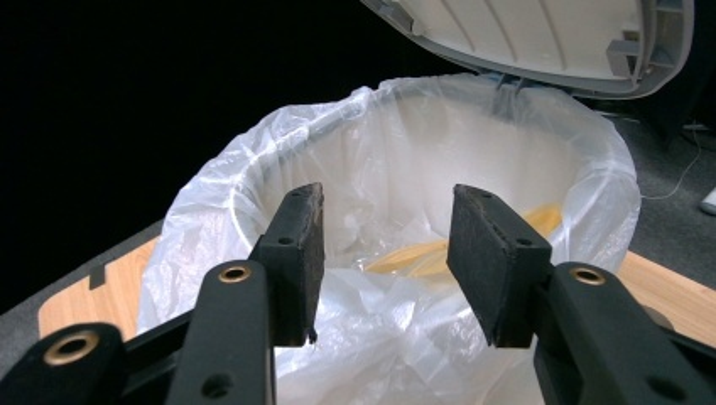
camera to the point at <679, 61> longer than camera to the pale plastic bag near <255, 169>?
no
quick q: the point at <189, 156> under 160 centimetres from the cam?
yes
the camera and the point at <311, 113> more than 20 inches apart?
no
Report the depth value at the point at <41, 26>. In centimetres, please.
roughly 80.1 centimetres
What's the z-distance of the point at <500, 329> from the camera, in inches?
roughly 3.1 inches
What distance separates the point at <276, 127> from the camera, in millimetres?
roughly 272 millimetres
